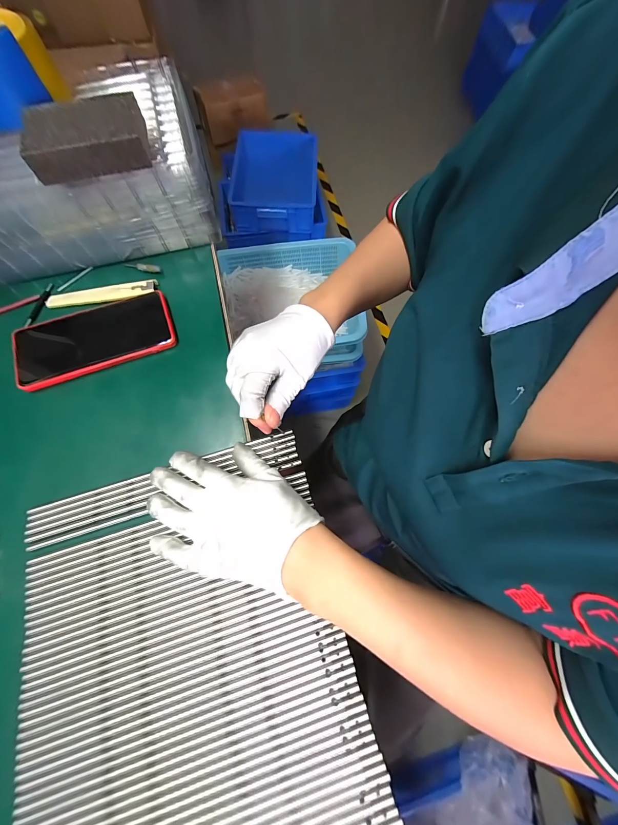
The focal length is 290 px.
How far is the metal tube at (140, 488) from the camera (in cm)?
28.4
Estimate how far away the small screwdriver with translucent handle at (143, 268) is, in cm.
36.5
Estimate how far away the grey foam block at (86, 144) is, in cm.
27.3
